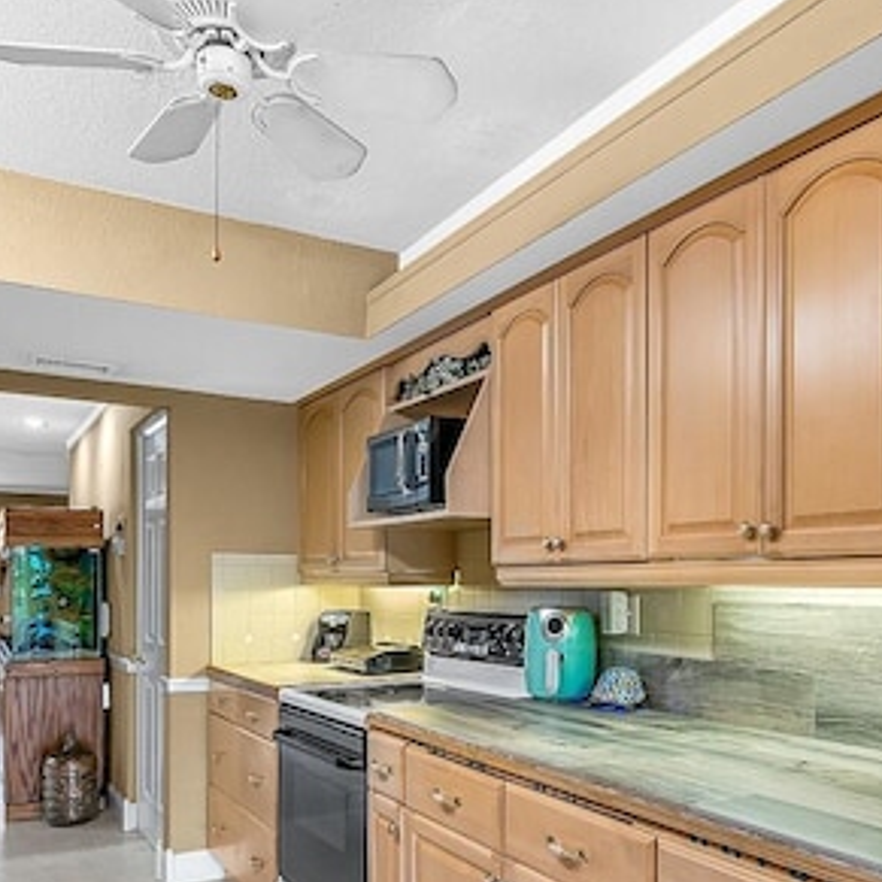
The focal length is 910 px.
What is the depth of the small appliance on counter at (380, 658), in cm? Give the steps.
Edges: (326, 663), (423, 656)
Physical size: about 39.1 cm
Size in pixels = sqrt((423 - 326)^2 + (663 - 656)^2) = 97 px
Distance from the camera = focal length * physical size / size in pixels = 910 * 39.1 / 97 = 366.8 cm
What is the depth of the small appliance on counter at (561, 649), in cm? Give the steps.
Edges: (562, 608), (562, 702)
Physical size: about 28.3 cm
Size in pixels = 702 - 608 = 94 px
Distance from the camera = focal length * physical size / size in pixels = 910 * 28.3 / 94 = 274.0 cm
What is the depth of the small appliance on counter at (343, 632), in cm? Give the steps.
Edges: (310, 635), (371, 635)
Physical size: about 28.4 cm
Size in pixels = 371 - 310 = 61 px
Distance from the camera = focal length * physical size / size in pixels = 910 * 28.4 / 61 = 423.7 cm
